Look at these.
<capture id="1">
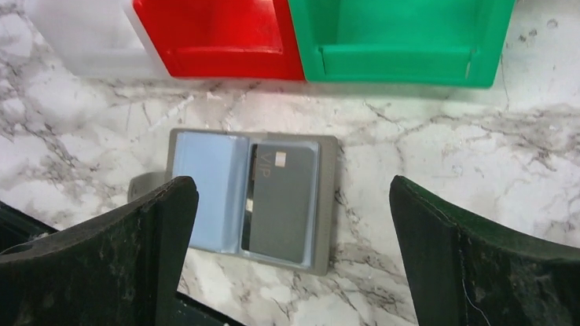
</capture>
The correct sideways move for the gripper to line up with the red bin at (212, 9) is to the left.
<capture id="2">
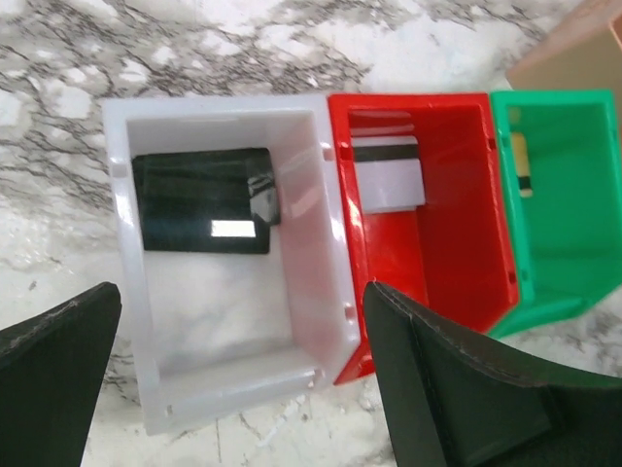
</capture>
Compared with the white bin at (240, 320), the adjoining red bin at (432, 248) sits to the right in the photo.
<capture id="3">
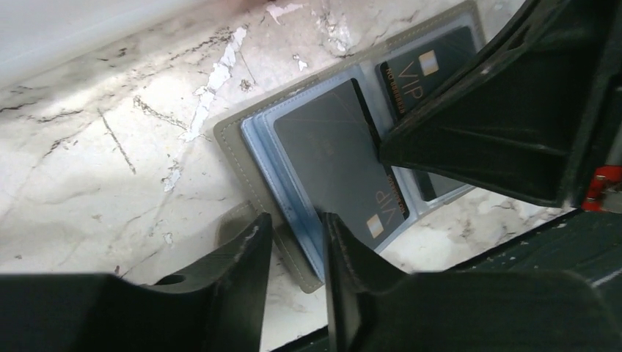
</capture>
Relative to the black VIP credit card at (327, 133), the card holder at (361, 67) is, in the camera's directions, 19 mm to the right, 36 mm up and 10 mm forward.
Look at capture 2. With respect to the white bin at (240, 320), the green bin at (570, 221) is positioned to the right in the frame.
